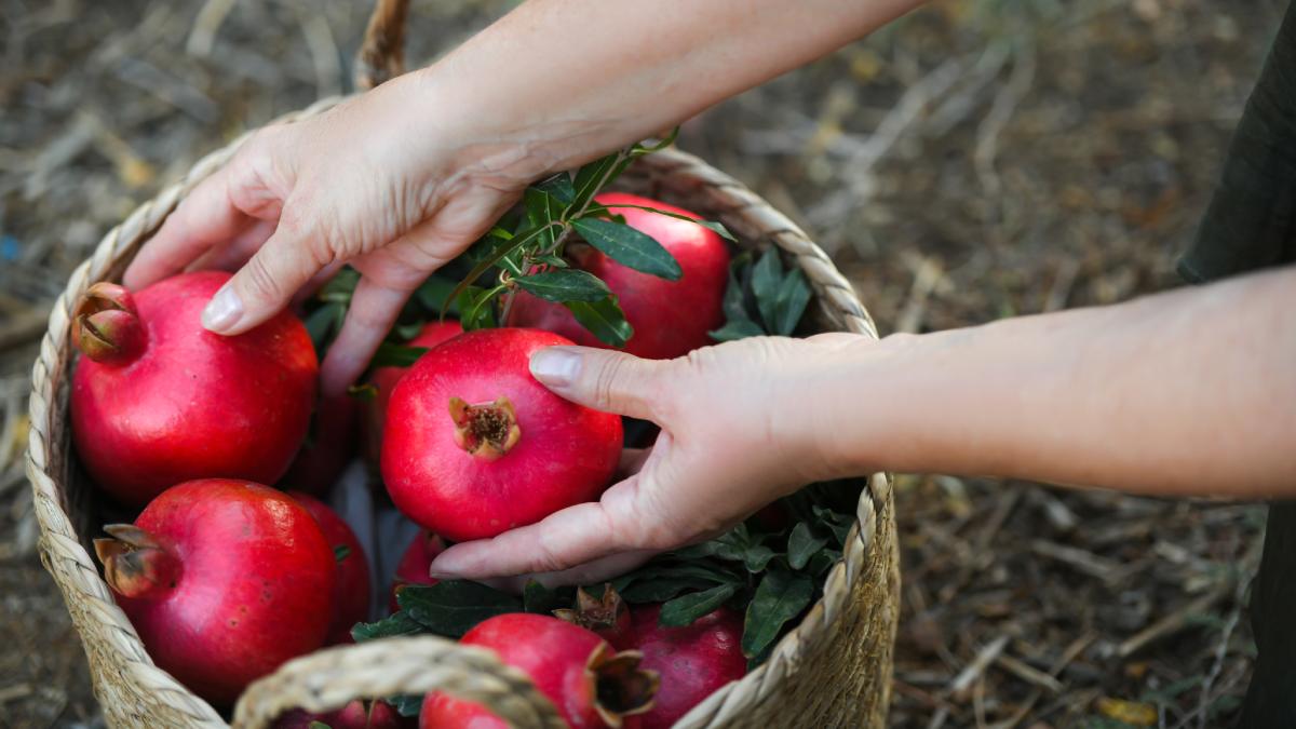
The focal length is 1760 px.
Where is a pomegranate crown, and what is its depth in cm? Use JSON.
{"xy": [136, 562], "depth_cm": 66.4}
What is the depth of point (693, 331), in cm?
79.7
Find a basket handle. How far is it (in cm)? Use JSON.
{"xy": [396, 679], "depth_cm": 54.4}
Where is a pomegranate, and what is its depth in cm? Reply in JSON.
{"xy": [183, 391], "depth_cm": 71.9}
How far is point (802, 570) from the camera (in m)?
0.708
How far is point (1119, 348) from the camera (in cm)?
57.5
